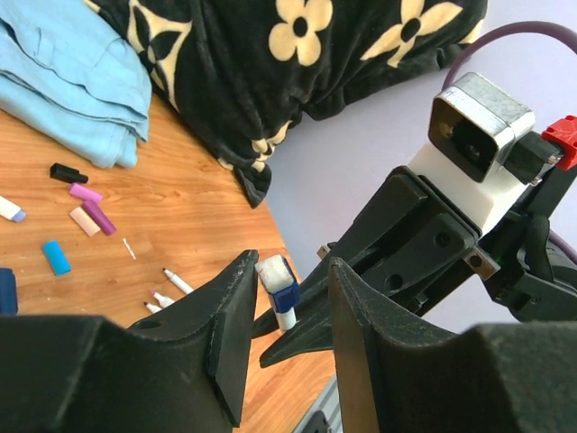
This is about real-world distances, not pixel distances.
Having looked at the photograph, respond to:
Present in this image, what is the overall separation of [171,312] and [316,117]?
0.630m

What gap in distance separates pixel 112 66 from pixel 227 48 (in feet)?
0.524

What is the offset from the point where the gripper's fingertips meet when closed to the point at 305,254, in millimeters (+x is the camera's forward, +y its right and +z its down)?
(629, 25, 59)

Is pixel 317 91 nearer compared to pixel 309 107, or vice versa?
pixel 317 91

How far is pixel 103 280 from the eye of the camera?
1.136 feet

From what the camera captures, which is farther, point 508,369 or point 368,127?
point 368,127

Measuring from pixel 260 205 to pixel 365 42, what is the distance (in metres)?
0.352

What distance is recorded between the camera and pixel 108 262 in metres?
0.361

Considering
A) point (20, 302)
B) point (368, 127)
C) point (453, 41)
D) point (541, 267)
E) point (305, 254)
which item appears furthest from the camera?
point (305, 254)

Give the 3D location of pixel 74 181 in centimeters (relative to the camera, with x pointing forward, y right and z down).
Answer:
(36.2, -22.8, -3.9)

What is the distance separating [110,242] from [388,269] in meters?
0.308

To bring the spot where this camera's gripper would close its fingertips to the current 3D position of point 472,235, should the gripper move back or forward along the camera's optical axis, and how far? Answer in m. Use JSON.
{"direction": "forward", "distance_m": 0.030}

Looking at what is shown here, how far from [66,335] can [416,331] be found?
63mm

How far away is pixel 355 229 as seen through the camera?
0.658 feet

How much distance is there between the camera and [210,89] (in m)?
0.535

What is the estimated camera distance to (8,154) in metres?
0.321

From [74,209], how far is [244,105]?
0.308 meters

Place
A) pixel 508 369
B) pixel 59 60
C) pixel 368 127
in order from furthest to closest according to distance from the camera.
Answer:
pixel 368 127, pixel 59 60, pixel 508 369

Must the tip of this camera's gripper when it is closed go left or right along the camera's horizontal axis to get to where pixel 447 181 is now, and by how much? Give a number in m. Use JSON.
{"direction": "right", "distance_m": 0.087}

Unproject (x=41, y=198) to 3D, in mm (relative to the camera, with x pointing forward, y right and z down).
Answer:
(330, -239, -20)

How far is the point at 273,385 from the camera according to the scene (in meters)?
0.496

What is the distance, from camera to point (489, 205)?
185 mm

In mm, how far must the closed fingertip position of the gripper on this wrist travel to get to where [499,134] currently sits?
109

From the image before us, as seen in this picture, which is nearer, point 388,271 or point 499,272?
point 388,271

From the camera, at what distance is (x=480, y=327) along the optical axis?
1.37 inches

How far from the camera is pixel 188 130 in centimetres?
61.2

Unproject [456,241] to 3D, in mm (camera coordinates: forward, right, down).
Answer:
(174, 81, 11)
